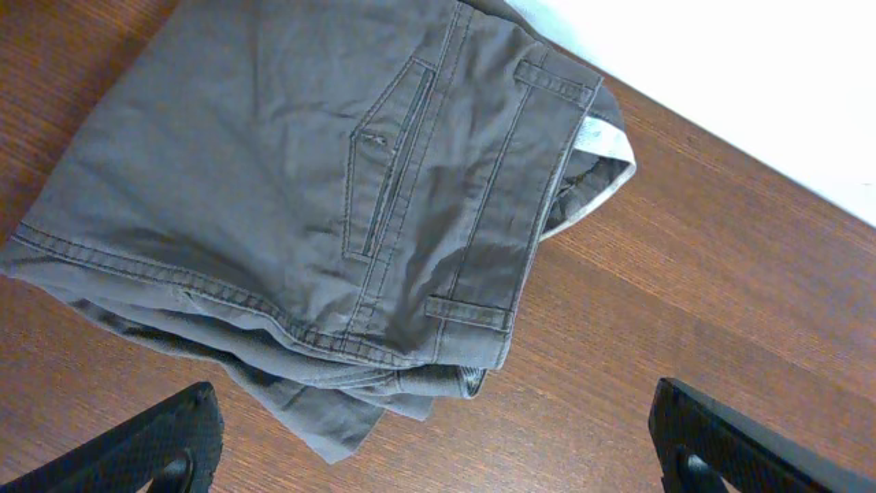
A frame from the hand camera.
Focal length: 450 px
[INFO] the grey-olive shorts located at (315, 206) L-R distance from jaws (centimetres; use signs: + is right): -7.0
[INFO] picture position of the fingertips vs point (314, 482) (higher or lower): higher
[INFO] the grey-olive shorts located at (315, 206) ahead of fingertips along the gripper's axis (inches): 6.5
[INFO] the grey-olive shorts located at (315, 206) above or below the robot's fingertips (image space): above
